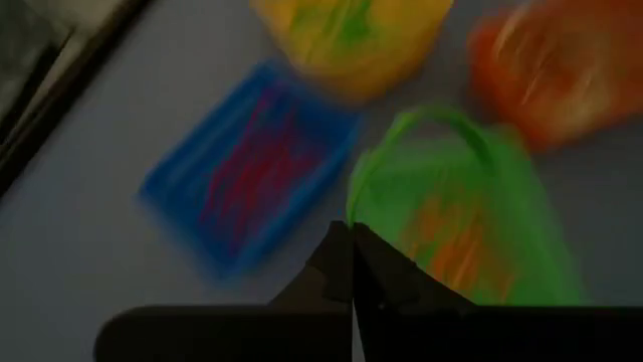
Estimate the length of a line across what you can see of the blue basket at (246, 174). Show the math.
Actual size ≈ 11.7 cm
Opposite edges: (208, 116), (303, 210)
Size in pixels = sqrt((303 - 208)^2 + (210 - 116)^2) = 134 px
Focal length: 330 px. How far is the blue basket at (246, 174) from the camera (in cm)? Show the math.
Distance from the camera = focal length * actual size / size in pixels = 330 * 11.7 / 134 = 28.8 cm
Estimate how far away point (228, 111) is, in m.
0.29
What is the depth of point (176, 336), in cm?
3.6
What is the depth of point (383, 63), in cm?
27.6
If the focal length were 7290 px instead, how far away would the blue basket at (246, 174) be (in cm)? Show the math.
Distance from the camera = focal length * actual size / size in pixels = 7290 * 11.7 / 134 = 636.5 cm
